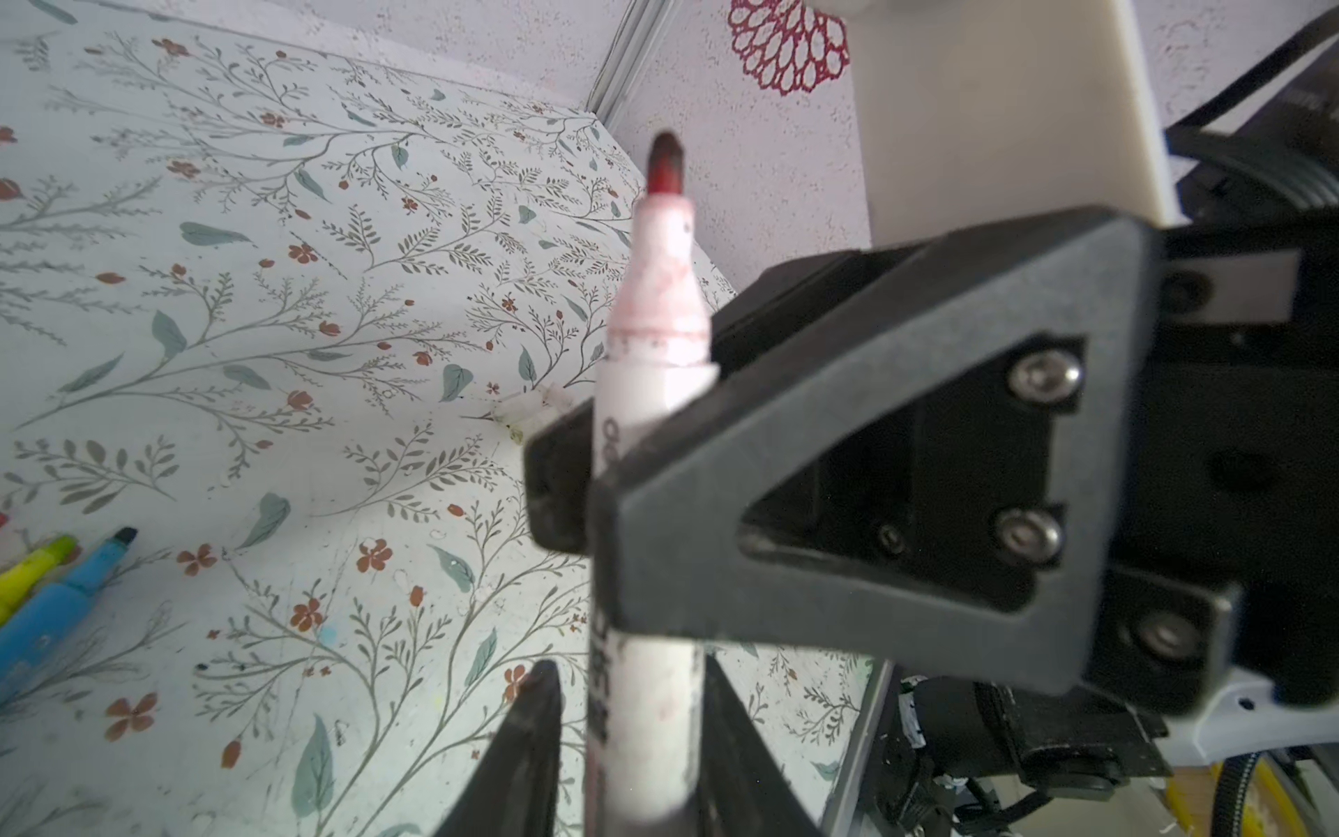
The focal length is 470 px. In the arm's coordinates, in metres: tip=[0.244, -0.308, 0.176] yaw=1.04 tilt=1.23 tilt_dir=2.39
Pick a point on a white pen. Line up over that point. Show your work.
White pen: pixel (653, 347)
Where the gripper would land: (626, 684)
Offset right in the picture ≈ -0.033 m (as if seen from straight overhead; perspective puts the point's pixel right of the landing spot)
Offset up in the picture ≈ 0.017 m
Picture right, in the arm's axes = (cos(yaw), sin(yaw)) = (cos(1.04), sin(1.04)) = (0.506, 0.862)
Picture up, in the arm's axes = (-sin(yaw), cos(yaw)) = (-0.862, 0.506)
Move = offset right × picture right + offset up × picture up = -0.033 × (0.506, 0.862) + 0.017 × (-0.862, 0.506) = (-0.031, -0.020) m
New position = tip + move = (0.244, -0.308) + (-0.031, -0.020) = (0.213, -0.328) m
Distance to move = √((-0.031)² + (-0.020)²) = 0.037 m
Lined up to begin with (within 0.02 m)? 0.037 ≥ 0.02, so no
